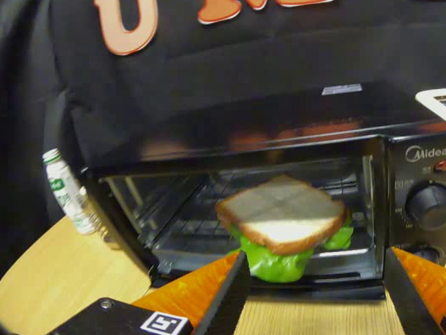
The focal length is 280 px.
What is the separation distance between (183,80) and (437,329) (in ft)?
2.471

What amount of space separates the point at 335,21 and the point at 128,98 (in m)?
0.641

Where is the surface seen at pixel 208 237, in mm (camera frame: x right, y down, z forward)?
(-20, 87, 300)

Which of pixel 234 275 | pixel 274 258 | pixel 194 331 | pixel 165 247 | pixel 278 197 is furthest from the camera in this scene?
pixel 165 247

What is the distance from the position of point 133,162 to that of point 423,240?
22.4cm

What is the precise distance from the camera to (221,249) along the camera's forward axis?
0.918 feet

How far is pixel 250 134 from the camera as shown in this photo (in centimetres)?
19.7

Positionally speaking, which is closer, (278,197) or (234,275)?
(234,275)

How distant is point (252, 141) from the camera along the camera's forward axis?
181 millimetres

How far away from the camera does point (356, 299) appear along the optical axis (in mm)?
193

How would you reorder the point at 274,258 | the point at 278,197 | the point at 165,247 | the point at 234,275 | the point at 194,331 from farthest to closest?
the point at 165,247, the point at 278,197, the point at 274,258, the point at 234,275, the point at 194,331

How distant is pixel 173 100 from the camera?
0.751 metres

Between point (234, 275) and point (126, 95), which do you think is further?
point (126, 95)

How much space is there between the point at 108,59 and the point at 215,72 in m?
0.400

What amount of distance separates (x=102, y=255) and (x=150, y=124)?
52.1 cm

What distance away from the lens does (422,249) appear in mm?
156

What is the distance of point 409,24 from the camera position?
16.87 inches

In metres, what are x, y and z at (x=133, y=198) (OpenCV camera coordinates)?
(-0.094, 0.037, 0.274)

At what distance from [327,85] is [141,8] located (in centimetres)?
59.6

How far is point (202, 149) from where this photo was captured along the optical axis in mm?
190

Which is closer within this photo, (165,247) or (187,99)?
(165,247)

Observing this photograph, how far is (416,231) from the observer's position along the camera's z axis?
0.491 ft

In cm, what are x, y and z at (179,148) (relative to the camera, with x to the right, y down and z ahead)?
(-3.3, -1.6, 20.9)
